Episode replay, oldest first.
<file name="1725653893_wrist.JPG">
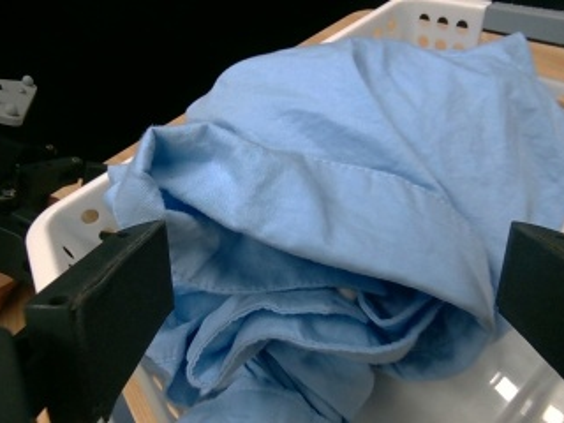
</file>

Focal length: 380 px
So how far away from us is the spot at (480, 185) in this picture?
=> 134 mm
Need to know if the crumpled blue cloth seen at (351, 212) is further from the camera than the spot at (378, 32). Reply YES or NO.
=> NO
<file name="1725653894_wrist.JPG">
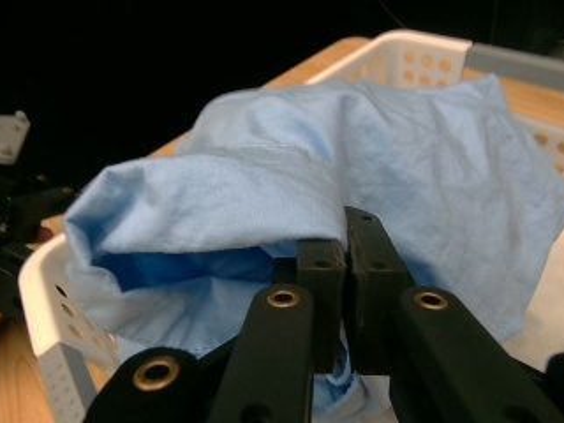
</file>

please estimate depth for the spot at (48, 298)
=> 179 mm
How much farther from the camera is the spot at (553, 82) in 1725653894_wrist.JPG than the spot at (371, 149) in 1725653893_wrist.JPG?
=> 87 mm
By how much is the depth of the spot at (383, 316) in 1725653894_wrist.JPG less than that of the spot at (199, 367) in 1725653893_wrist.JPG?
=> 48 mm
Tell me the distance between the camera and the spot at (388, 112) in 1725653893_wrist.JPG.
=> 133 mm
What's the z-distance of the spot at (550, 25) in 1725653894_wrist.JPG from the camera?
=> 1262 mm
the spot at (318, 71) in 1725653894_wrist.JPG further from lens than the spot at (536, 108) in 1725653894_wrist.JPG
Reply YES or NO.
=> YES
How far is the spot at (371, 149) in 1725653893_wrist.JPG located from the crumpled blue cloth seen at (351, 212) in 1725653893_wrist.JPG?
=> 31 mm
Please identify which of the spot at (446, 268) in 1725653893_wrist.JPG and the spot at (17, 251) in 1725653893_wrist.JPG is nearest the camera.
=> The spot at (446, 268) in 1725653893_wrist.JPG
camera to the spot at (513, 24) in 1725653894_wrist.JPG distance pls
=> 1119 mm
